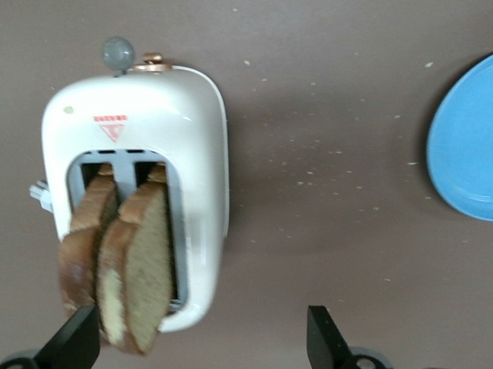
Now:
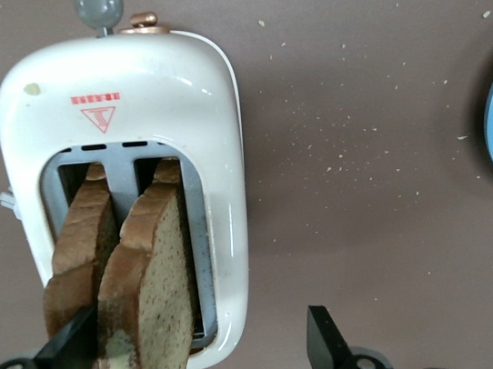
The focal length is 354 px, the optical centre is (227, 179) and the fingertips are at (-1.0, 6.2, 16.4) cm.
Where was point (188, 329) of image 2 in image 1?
[166, 294]
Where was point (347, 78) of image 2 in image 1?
[316, 109]
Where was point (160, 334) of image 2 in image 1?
[142, 284]
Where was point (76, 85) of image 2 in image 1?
[98, 109]
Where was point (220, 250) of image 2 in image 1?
[194, 234]
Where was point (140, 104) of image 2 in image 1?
[141, 124]
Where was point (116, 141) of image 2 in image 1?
[122, 148]
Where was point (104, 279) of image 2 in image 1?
[104, 238]
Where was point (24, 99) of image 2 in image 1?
[62, 116]
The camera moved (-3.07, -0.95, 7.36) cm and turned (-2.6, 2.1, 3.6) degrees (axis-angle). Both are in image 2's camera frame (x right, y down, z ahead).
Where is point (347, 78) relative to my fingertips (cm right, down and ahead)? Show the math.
Same point in image 1: (316, 109)
Lens distortion: small
Without the rotation = (316, 109) rotated by (2.6, -2.1, -3.6) degrees = (298, 88)
Shift in x = 298 - 347 = -49 px
Pixels from centre = 298 - 227 = 71 px
Depth = (focal length × move right - pixels from centre × move ahead) / shift = (354 × (-3.07) - 71 × 7.36) / (-49) = (-1086.78 - 522.56) / (-49) = -1609.34 / (-49) = 32.8 cm
Right of the camera ≈ 11.3 cm
Down from the camera ≈ -9.5 cm
From the fingertips = (right, down, depth) - fingertips = (11.3, -9.5, 32.8) - (-1.0, 6.2, 16.4) = (12.3, -15.7, 16.4) cm
Between the fingers? no
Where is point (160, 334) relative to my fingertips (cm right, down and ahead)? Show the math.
Same point in image 1: (142, 284)
Lens distortion: small
Without the rotation = (142, 284) rotated by (2.6, -2.1, -3.6) degrees = (136, 273)
Shift in y = 273 - 334 = -61 px
Pixels from centre = 273 - 179 = 94 px
Depth = (focal length × move down - pixels from centre × move ahead) / shift = (354 × (-0.95) - 94 × 7.36) / (-61) = (-336.3 - 691.84) / (-61) = -1028.14 / (-61) = 16.9 cm
Right of the camera = (x - centre x) × depth / focal length = (160 - 227) × 16.9 / 354 = -3.2 cm
Down from the camera = (y - centre y) × depth / focal length = (334 - 179) × 16.9 / 354 = 7.4 cm
From the fingertips = (right, down, depth) - fingertips = (-3.2, 7.4, 16.9) - (-1.0, 6.2, 16.4) = (-2.2, 1.2, 0.5) cm
Between the fingers? maybe
